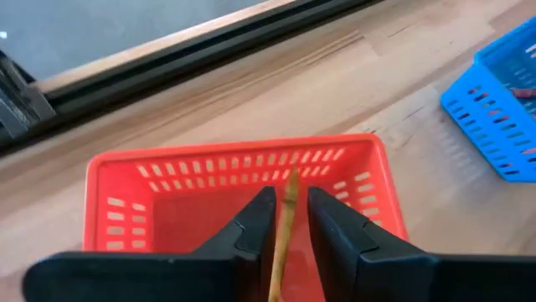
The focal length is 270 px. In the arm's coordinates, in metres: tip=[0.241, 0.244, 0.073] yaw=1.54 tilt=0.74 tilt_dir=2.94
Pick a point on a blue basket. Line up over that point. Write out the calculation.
Blue basket: pixel (494, 117)
Where the gripper would land: (267, 224)
Gap right in the image ≈ 0.165 m
Gap up in the image ≈ 0.075 m
Image right, in the arm's axes = (cos(yaw), sin(yaw)) = (cos(1.54), sin(1.54)) = (0.031, 1.000)
Image up, in the arm's axes = (-sin(yaw), cos(yaw)) = (-1.000, 0.031)
Move = gap right * image right + gap up * image up = 0.165 * (0.031, 1.000) + 0.075 * (-1.000, 0.031) = (-0.070, 0.167) m
New position = tip + move = (0.241, 0.244) + (-0.070, 0.167) = (0.171, 0.411) m
Distance to move = sqrt((-0.070)^2 + 0.167^2) = 0.181 m
Lined up already (within 0.02 m)? 0.181 >= 0.02, so no
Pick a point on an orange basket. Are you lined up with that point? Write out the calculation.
Orange basket: pixel (168, 193)
Where the gripper would land: (267, 224)
Gap right in the image ≈ -0.065 m
Gap up in the image ≈ 0.017 m
Image right, in the arm's axes = (cos(yaw), sin(yaw)) = (cos(1.54), sin(1.54)) = (0.031, 1.000)
Image up, in the arm's axes = (-sin(yaw), cos(yaw)) = (-1.000, 0.031)
Move = gap right * image right + gap up * image up = -0.065 * (0.031, 1.000) + 0.017 * (-1.000, 0.031) = (-0.019, -0.064) m
New position = tip + move = (0.241, 0.244) + (-0.019, -0.064) = (0.222, 0.180) m
Distance to move = sqrt((-0.019)^2 + (-0.064)^2) = 0.067 m
Lined up (within 0.02 m)? 0.067 >= 0.02, so no
